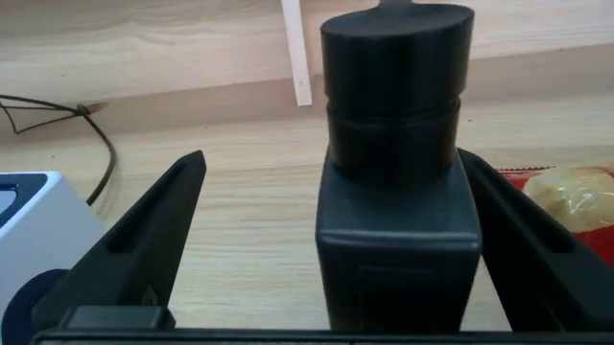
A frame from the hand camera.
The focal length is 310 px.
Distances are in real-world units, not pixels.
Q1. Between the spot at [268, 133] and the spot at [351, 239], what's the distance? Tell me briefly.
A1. Roughly 27.5cm.

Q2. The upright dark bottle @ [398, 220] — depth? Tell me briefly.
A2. About 6.5cm.

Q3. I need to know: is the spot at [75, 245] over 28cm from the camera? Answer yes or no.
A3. no

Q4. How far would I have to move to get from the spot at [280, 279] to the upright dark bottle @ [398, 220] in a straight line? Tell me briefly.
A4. Around 13.1cm.

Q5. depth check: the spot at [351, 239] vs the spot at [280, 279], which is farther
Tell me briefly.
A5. The spot at [280, 279].

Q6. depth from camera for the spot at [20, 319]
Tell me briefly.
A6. It's roughly 15.0cm from the lens.

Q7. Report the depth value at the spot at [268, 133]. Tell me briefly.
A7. Somewhere near 33.0cm.

